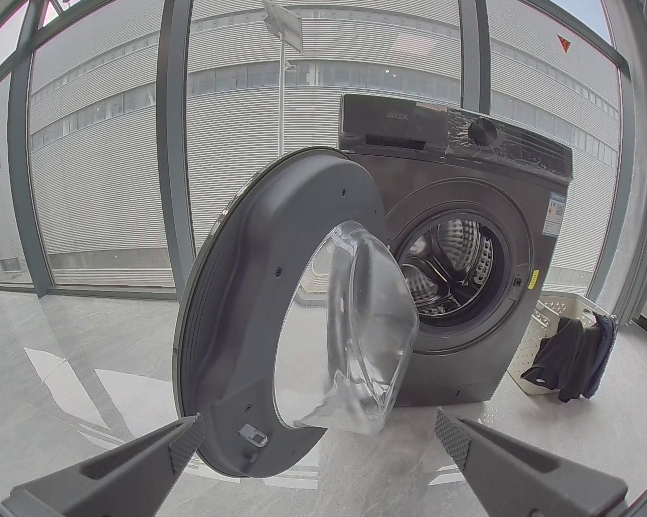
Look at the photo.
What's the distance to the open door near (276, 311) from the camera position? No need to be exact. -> 8 in.
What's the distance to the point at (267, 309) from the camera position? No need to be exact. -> 7 in.
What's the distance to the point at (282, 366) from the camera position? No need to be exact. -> 8 in.
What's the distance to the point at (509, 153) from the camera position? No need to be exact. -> 18 in.
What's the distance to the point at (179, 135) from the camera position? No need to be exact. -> 43 in.
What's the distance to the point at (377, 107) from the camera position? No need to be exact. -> 18 in.
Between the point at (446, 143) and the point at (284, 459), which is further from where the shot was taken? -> The point at (446, 143).
